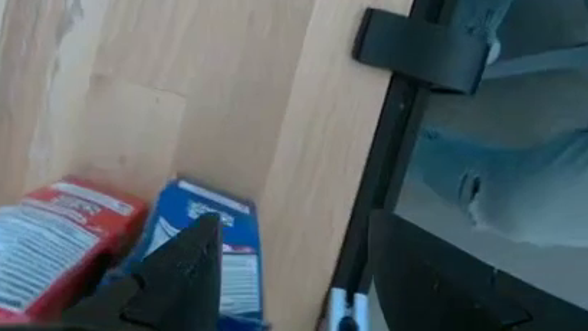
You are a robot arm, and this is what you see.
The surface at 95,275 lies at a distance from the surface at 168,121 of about 3.3 in.
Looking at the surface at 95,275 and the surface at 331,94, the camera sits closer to the surface at 95,275.
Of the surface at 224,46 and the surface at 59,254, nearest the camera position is the surface at 59,254.
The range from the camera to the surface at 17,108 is 8.2 in.
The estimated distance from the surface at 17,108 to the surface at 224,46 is 4.1 in.
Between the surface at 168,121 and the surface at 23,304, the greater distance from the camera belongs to the surface at 168,121.
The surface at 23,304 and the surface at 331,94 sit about 6.0 in from each other.
